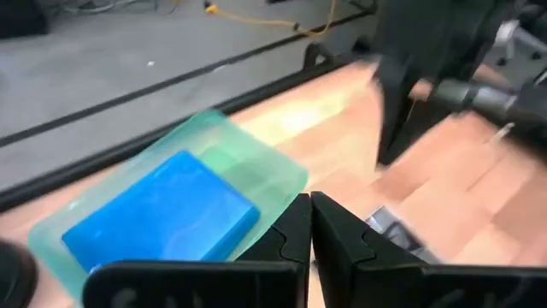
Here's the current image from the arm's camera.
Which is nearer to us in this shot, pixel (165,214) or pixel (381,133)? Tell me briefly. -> Between pixel (165,214) and pixel (381,133), the one that comes first in depth is pixel (381,133).
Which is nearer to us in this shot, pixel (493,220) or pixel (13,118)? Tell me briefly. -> Between pixel (493,220) and pixel (13,118), the one that comes first in depth is pixel (493,220).
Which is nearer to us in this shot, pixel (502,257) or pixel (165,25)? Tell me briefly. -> Between pixel (502,257) and pixel (165,25), the one that comes first in depth is pixel (502,257).
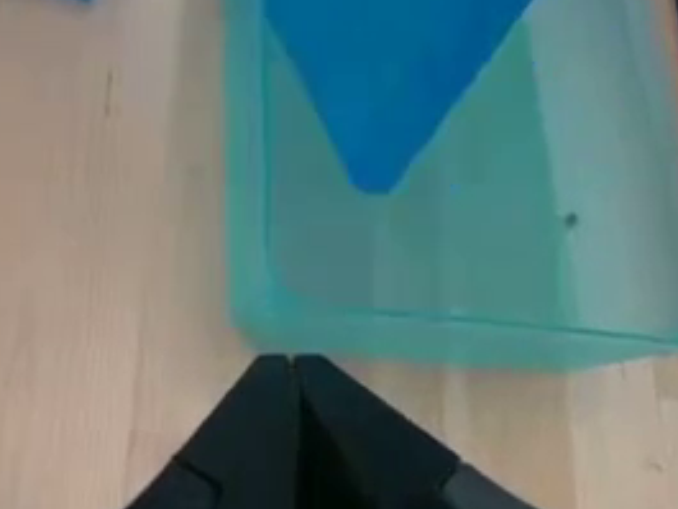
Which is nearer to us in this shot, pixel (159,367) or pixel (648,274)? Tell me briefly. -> Between pixel (159,367) and pixel (648,274), the one that comes first in depth is pixel (159,367).
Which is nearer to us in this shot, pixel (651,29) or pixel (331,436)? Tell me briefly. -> Between pixel (651,29) and pixel (331,436), the one that comes first in depth is pixel (331,436).
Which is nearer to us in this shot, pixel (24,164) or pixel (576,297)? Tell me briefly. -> Between pixel (24,164) and pixel (576,297), the one that comes first in depth is pixel (24,164).
